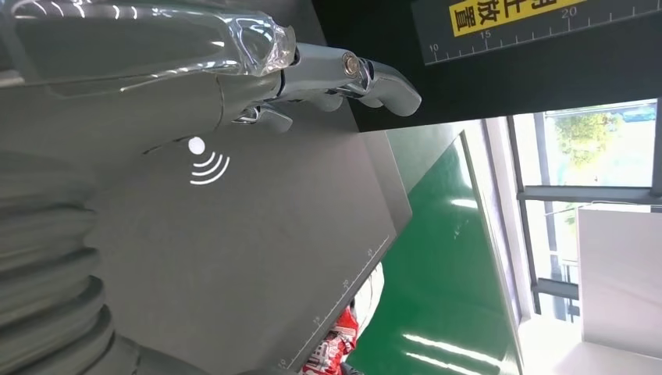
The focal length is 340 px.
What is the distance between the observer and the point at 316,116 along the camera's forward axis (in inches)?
12.63
